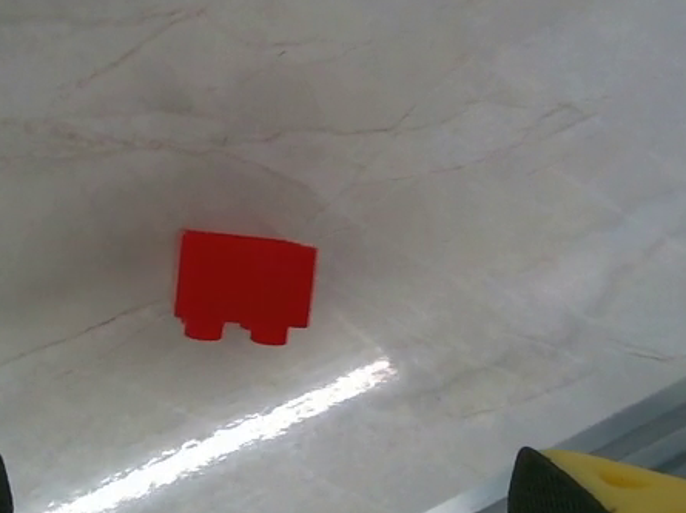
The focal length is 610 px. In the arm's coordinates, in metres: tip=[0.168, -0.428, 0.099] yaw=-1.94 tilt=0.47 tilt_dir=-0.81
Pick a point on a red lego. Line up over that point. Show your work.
Red lego: pixel (245, 284)
Where the gripper would land: (197, 373)
Gap right in the picture ≈ 0.008 m
Gap up in the picture ≈ 0.028 m
Picture right, in the arm's axes = (cos(yaw), sin(yaw)) = (cos(-1.94), sin(-1.94)) = (-0.361, -0.933)
Picture up, in the arm's axes = (-sin(yaw), cos(yaw)) = (0.933, -0.361)
Move = gap right * picture right + gap up * picture up = 0.008 * (-0.361, -0.933) + 0.028 * (0.933, -0.361) = (0.023, -0.018) m
Target = tip + move = (0.168, -0.428) + (0.023, -0.018) = (0.191, -0.446) m
Distance to move = sqrt(0.023^2 + (-0.018)^2) = 0.029 m
Lined up before moving (within 0.02 m)? 0.029 >= 0.02, so no
